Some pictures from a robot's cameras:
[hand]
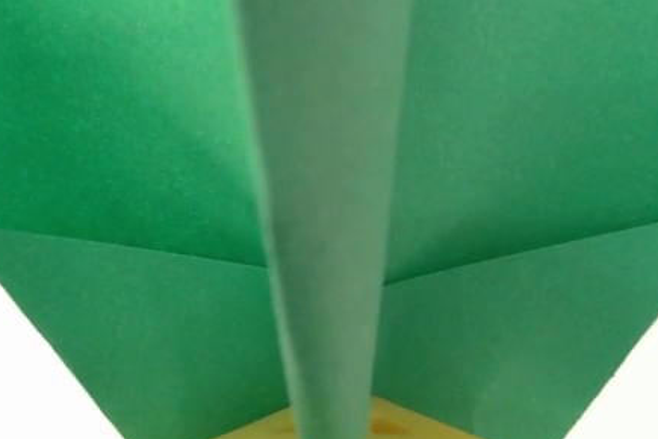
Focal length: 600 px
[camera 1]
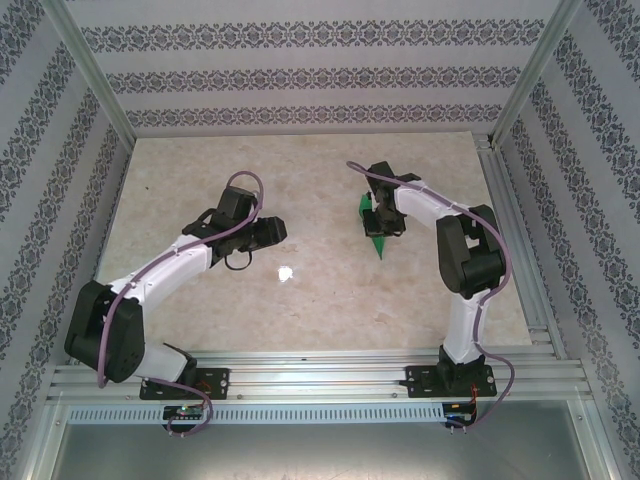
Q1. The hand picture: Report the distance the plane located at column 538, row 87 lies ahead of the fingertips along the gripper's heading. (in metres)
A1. 0.015

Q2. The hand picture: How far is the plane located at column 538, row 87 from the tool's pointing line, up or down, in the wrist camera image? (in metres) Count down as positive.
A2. -0.050

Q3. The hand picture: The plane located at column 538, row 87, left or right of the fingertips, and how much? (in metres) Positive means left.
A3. -0.028

